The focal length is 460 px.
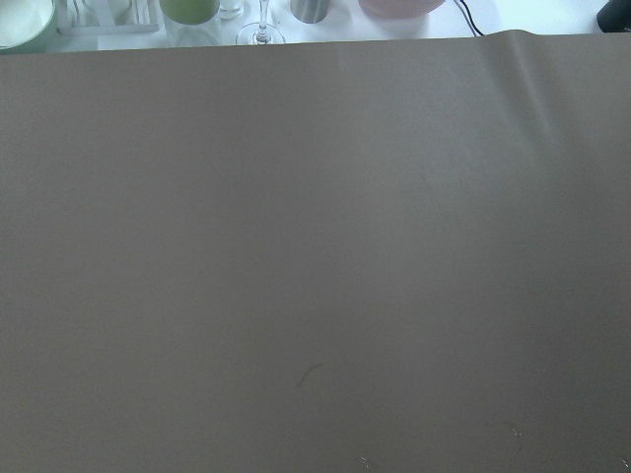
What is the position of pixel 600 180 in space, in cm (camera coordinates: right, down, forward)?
(34.5, -7.1, 55.4)

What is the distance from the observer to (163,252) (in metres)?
0.449

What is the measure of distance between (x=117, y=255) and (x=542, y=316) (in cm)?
44.0

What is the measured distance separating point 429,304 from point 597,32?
614 millimetres

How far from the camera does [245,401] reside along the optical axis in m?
0.419

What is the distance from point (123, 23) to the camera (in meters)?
0.646

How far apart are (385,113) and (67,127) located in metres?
0.345

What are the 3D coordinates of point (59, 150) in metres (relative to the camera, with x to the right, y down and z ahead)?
(-0.260, -0.090, 0.465)

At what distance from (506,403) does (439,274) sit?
14.2 cm

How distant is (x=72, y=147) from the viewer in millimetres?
468

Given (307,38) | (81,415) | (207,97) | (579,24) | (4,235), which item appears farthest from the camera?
(579,24)

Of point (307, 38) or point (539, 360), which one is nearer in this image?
point (539, 360)

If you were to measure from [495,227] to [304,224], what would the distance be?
215 mm

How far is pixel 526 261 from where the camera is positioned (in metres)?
0.506

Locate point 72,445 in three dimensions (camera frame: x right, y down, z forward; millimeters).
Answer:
(-207, 176, 387)

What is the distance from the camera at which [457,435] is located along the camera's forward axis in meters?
0.438

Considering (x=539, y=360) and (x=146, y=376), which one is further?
(x=539, y=360)

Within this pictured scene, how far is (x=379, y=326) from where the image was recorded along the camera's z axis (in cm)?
45.9

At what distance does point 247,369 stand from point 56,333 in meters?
0.175

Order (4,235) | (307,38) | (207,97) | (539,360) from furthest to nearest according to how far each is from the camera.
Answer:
(307,38), (207,97), (539,360), (4,235)

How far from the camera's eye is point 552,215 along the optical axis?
529 mm

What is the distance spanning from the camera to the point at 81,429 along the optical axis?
15.44 inches

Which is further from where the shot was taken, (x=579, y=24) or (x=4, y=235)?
(x=579, y=24)
